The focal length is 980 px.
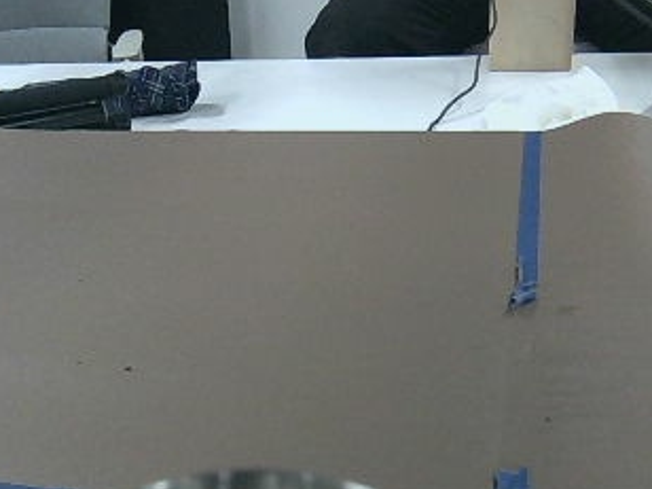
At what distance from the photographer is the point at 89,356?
38.4cm

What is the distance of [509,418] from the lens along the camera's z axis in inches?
13.15

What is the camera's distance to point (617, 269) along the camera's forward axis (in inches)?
17.31

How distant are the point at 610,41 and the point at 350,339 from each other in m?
1.181

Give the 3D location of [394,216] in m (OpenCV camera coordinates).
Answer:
(0.034, -0.014, 0.510)

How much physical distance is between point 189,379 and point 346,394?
6.0 centimetres

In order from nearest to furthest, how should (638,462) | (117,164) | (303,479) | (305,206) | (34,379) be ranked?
(303,479) → (638,462) → (34,379) → (305,206) → (117,164)

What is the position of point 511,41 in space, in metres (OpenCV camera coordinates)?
(0.213, -0.235, 1.200)

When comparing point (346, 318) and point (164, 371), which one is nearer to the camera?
point (164, 371)

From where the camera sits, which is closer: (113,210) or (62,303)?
(62,303)

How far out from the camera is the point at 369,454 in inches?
12.49

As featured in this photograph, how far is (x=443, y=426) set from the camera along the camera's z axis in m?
0.331

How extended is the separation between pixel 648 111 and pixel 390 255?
0.651 meters

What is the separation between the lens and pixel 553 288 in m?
0.426

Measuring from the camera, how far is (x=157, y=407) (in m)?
0.347

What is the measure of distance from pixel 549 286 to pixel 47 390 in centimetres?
21.2

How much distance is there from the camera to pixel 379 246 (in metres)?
0.476

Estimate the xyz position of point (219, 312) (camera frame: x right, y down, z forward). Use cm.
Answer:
(-4.5, 2.9, 41.7)

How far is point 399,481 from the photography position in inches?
11.91

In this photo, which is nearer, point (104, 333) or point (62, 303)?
point (104, 333)

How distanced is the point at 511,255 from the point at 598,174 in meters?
0.120

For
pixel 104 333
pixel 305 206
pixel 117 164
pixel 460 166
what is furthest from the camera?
pixel 117 164
